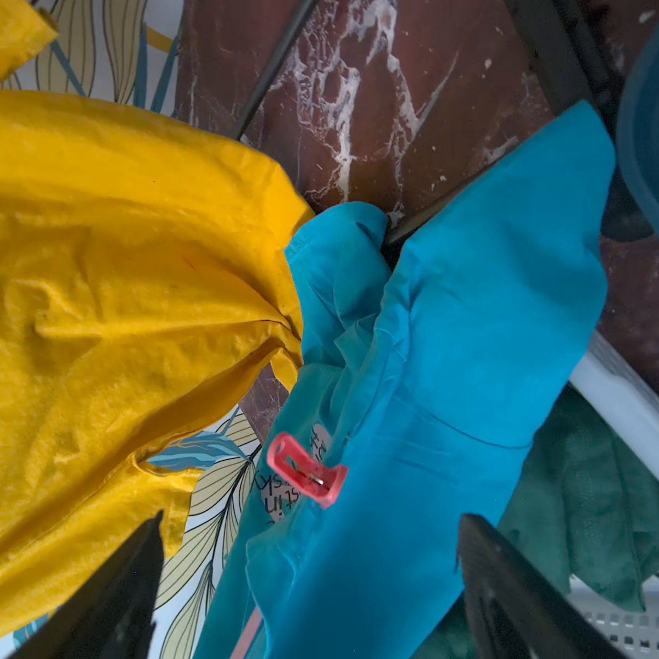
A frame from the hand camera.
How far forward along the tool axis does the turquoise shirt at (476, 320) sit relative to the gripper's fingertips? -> Roughly 9.5cm ahead of the tips.
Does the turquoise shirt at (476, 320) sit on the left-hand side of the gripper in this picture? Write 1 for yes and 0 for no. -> 0
